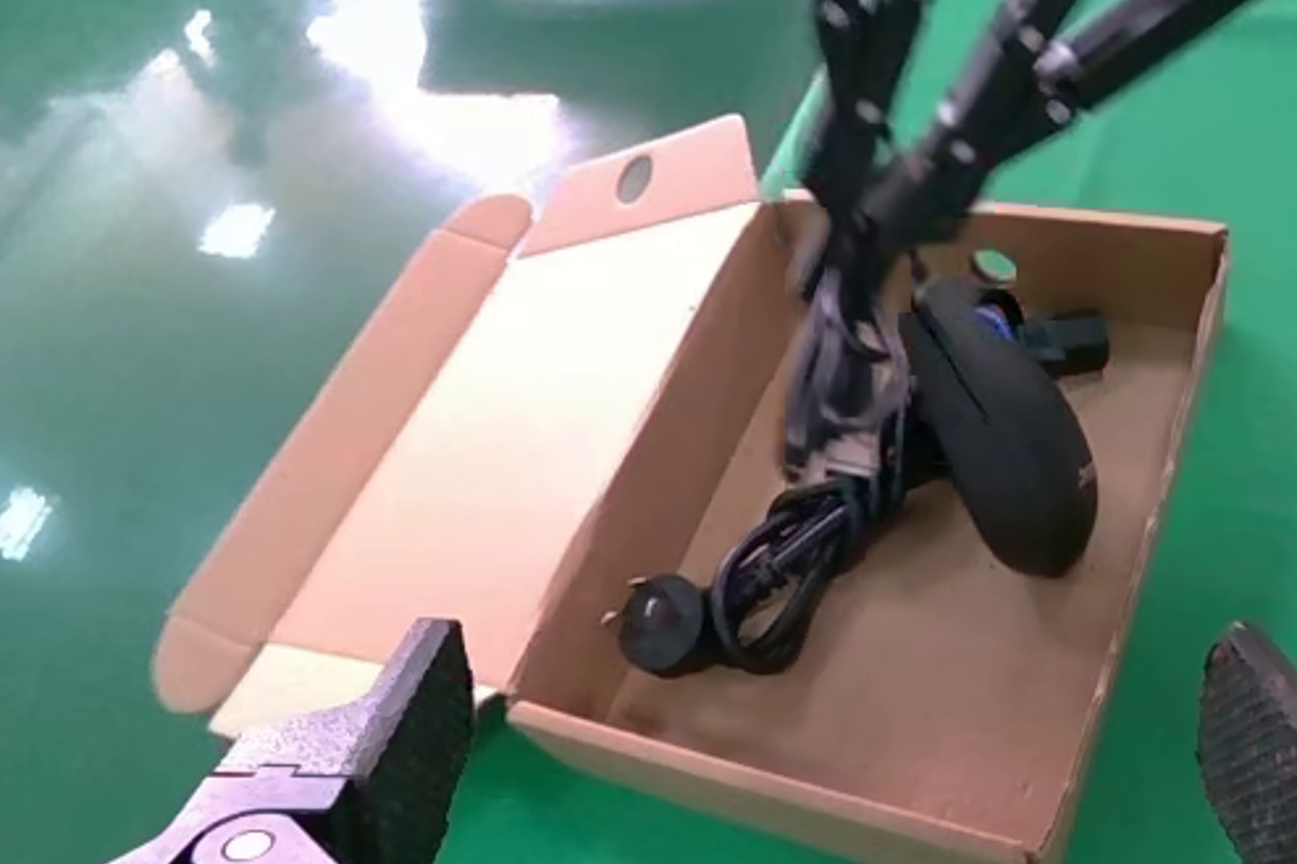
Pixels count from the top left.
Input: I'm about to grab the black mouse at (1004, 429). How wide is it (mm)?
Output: roughly 41 millimeters
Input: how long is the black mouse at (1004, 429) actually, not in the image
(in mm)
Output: roughly 100 millimeters
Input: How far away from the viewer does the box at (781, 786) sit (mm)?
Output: roughly 340 millimeters
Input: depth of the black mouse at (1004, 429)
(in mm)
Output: roughly 350 millimeters
